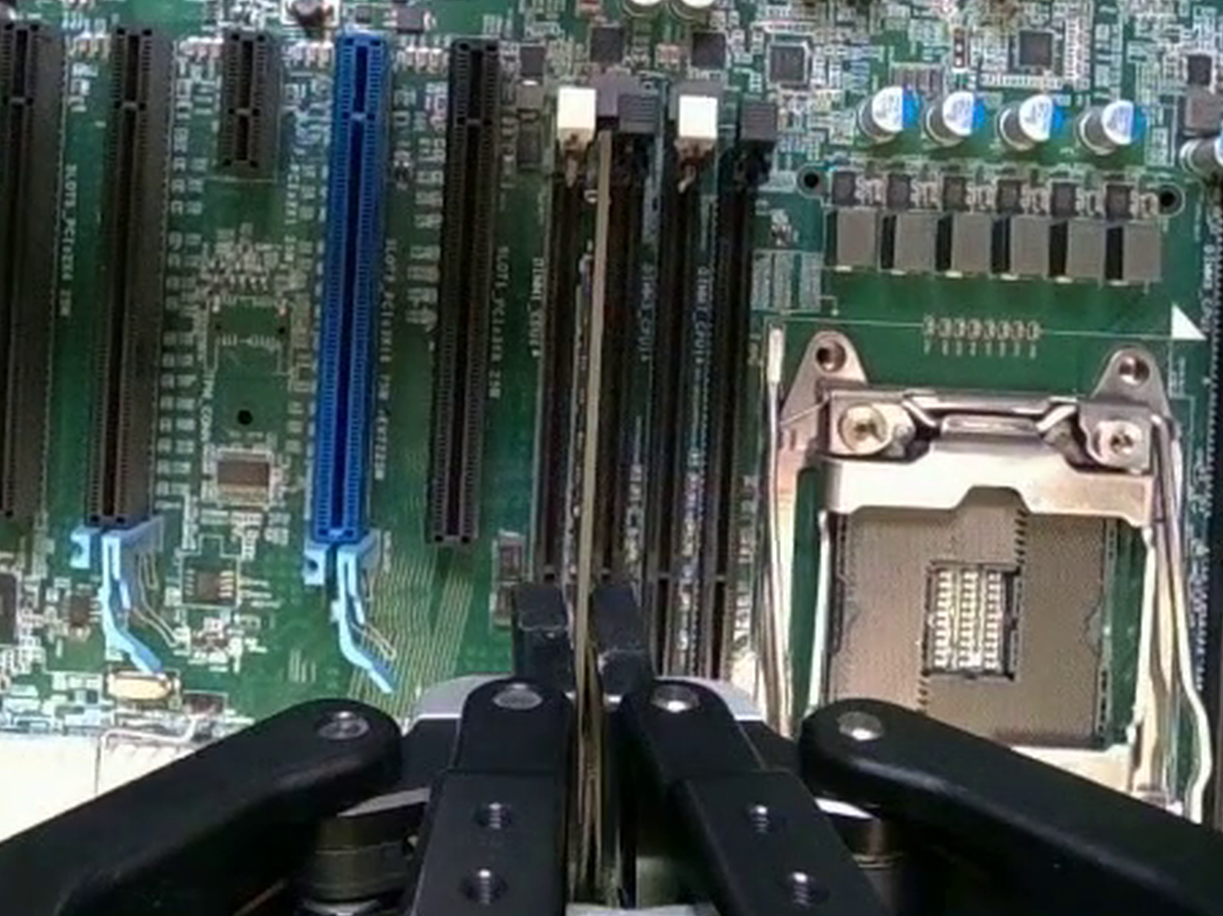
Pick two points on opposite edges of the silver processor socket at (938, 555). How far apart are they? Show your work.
True size ≈ 7.4 cm
Edge pixels: (770, 540), (1184, 578)
Size in the image = √((1184 − 770)² + (578 − 540)²) = 416 px
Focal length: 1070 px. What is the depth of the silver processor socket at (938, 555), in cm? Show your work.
Depth = focal length × true size / size in the image = 1070 × 7.4 / 416 = 19.0 cm
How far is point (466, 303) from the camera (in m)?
0.19
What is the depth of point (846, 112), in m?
0.20
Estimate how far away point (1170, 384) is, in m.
0.20
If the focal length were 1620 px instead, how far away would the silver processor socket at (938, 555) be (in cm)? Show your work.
Depth = focal length × true size / size in the image = 1620 × 7.4 / 416 = 28.8 cm
